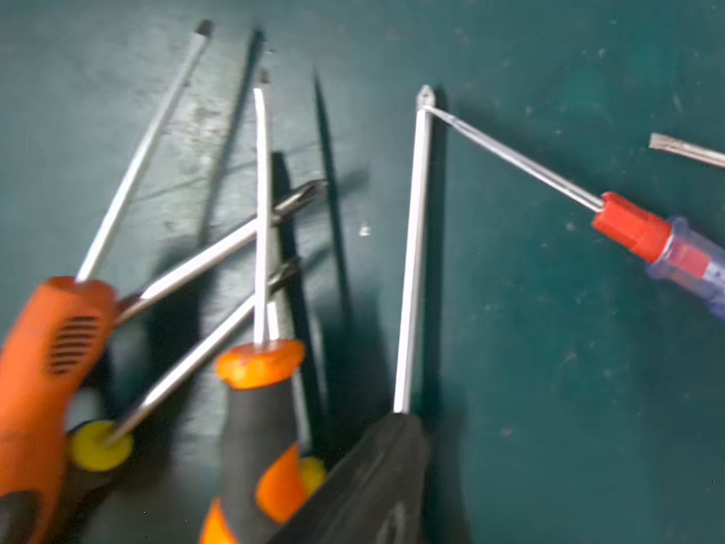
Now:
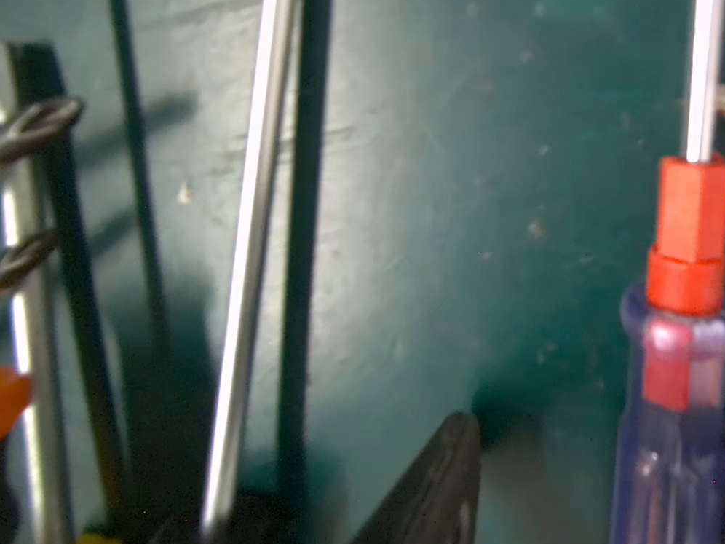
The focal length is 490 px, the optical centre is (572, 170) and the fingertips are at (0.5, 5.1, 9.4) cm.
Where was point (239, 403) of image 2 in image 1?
[413, 339]
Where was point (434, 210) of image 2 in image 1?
[512, 222]
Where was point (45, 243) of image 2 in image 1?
[290, 266]
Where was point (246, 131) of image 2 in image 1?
[409, 189]
